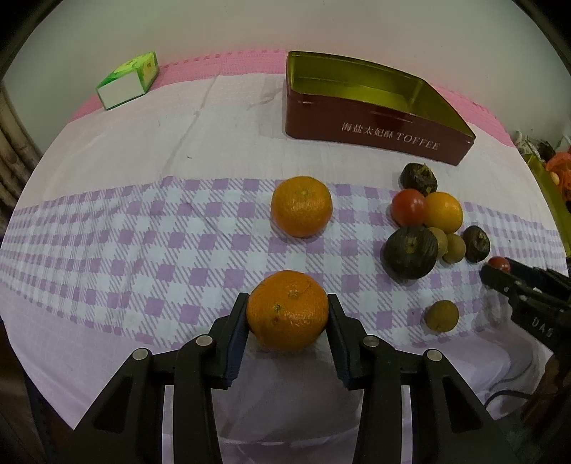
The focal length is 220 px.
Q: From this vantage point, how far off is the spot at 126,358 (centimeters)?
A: 10.5 cm.
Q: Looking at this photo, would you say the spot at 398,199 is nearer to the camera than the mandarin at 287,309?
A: No.
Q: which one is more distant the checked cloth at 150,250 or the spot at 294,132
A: The spot at 294,132.
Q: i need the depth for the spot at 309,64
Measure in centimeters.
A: 25.5 cm.
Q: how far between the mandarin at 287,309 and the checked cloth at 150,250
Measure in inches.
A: 4.6 in.
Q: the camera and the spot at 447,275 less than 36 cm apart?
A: Yes.
